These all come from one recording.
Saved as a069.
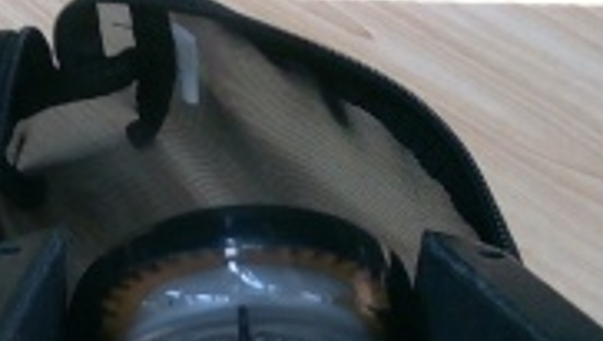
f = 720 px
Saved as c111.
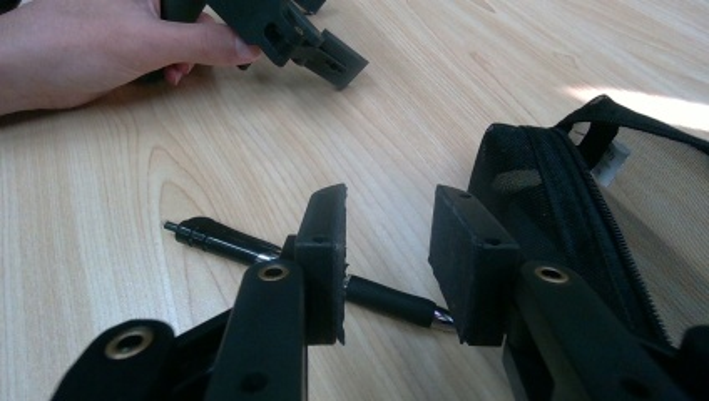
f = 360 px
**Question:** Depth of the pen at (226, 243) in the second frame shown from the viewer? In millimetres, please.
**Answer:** 169 millimetres

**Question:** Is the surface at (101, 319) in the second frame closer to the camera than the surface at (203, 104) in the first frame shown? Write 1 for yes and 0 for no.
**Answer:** 1

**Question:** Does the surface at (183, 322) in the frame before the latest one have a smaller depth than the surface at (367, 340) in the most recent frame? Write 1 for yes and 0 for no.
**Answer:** 1

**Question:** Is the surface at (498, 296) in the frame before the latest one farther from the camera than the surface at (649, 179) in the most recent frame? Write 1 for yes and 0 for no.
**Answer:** 0

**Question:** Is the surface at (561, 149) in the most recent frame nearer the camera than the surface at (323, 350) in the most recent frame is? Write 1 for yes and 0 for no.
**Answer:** 1

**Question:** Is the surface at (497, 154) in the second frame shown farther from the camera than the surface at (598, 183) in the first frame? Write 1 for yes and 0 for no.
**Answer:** 0

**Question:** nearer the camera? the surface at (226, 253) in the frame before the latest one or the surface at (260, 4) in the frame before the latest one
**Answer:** the surface at (226, 253) in the frame before the latest one

